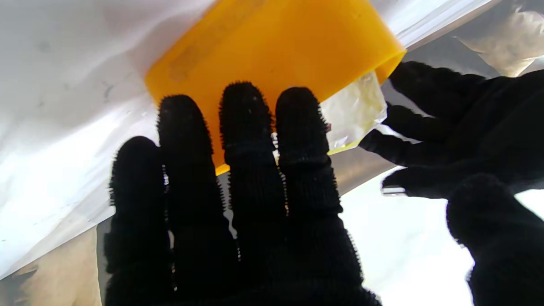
less depth (the orange wall @ (274, 47) vs the spot at (509, 44)) ... orange wall @ (274, 47)
distance camera to the spot at (20, 139) (cm) ... 11.6
depth reading for the spot at (463, 146) (cm) ... 18.5
the orange wall @ (274, 47) distance from the spot at (469, 59) (cm) ... 60.1
depth at the spot at (293, 56) (cm) ... 11.0
3D distance between the spot at (509, 44) and the spot at (293, 56) (cm) ... 67.6
distance between the spot at (463, 146) and the spot at (94, 31) (cm) ... 22.9
farther item, the spot at (94, 31) vs the spot at (395, 274) ... spot at (395, 274)
